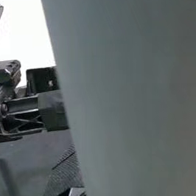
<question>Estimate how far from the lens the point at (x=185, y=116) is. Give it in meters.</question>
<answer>I'd estimate 0.044 m.</answer>
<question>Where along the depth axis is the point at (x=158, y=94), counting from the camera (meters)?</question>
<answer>That's 0.043 m.</answer>
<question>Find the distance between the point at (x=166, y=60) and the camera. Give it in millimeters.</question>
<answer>Approximately 40 mm.</answer>
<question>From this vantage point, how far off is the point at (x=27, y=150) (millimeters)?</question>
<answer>364 mm from the camera.</answer>
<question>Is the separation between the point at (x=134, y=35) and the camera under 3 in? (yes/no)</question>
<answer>yes</answer>
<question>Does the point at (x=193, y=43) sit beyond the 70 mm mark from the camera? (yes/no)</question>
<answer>no</answer>
